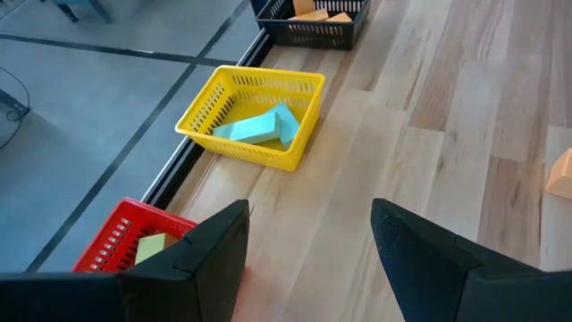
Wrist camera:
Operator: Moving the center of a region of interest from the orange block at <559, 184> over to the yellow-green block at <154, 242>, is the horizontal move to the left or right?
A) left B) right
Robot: A
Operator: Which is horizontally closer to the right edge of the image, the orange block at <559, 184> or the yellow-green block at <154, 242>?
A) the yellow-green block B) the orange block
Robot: B
